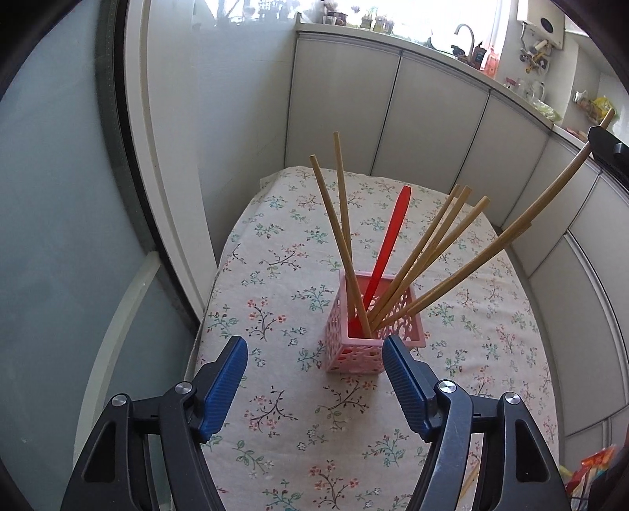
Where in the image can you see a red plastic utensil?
(389,244)

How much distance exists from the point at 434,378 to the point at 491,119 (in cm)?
116.6

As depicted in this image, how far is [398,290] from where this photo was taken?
229 millimetres

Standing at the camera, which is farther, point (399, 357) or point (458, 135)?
point (458, 135)

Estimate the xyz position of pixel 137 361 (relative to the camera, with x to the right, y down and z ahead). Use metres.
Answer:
(-0.160, 0.076, 0.163)

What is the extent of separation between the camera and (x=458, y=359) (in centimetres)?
29.4

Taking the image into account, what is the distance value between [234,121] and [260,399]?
1.876 feet

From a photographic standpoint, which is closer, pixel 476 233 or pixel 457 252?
pixel 457 252

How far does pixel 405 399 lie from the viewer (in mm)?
81

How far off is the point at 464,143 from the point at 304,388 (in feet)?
3.660

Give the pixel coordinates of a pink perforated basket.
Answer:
(374, 338)

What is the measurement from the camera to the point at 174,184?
0.172 meters

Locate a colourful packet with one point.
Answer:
[590, 472]

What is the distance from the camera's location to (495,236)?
0.515 metres

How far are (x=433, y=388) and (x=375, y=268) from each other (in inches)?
6.55

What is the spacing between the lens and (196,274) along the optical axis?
0.253 m

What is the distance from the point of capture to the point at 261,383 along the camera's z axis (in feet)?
0.811

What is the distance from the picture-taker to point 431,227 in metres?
0.214

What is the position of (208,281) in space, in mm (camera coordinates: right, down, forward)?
(-138, 7, 289)

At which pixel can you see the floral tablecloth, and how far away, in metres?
(275,413), 0.229 metres

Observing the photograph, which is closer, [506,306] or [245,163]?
[506,306]
